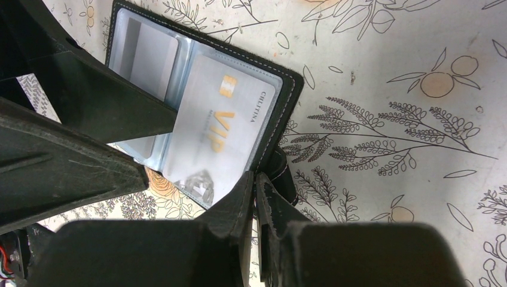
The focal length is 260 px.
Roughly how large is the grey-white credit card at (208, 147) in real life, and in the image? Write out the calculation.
True size ≈ 8.5 cm
Endpoints: (190, 194), (238, 70)
Size in pixels = √((238 - 190)² + (194 - 70)²) = 133 px
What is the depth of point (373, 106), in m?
0.121
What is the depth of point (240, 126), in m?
0.146
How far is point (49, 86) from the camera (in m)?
0.154
